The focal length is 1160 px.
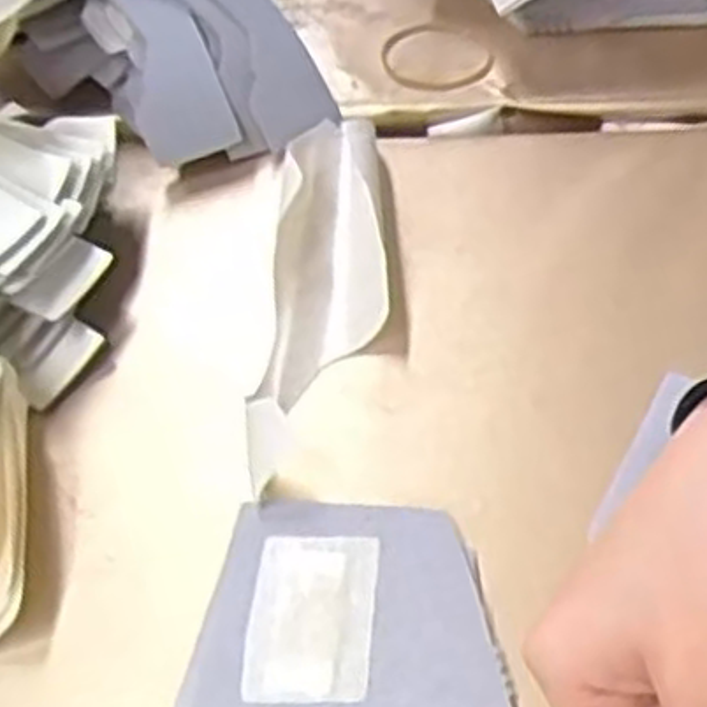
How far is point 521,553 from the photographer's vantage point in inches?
14.25

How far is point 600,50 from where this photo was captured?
1.645ft

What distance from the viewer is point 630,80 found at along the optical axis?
0.485 meters

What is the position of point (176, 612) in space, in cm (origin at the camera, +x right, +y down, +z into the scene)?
(-5.5, 8.3, 37.6)

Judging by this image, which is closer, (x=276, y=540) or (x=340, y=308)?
(x=276, y=540)

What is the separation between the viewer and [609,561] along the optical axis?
0.293 m

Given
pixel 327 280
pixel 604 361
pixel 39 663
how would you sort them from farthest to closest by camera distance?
pixel 327 280 > pixel 604 361 > pixel 39 663

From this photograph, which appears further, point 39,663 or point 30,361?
point 30,361

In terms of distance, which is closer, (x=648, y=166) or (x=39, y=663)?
(x=39, y=663)

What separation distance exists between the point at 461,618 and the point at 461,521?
38mm

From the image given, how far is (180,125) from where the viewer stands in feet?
1.561

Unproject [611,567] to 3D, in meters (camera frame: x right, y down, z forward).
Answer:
(0.066, 0.055, 0.291)

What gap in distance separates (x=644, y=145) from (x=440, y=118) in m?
0.086

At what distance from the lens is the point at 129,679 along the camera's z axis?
0.362m

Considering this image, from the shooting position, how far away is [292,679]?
1.094 ft

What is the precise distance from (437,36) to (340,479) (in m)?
0.227

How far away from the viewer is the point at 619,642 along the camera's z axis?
28.1 centimetres

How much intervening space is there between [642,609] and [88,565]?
0.625 ft

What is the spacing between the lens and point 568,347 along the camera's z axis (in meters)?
0.411

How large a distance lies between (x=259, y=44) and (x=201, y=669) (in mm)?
256

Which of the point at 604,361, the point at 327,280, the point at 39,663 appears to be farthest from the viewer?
the point at 327,280

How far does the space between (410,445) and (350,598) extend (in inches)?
2.56

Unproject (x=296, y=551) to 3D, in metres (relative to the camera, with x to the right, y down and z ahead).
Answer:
(-0.017, 0.062, 0.364)
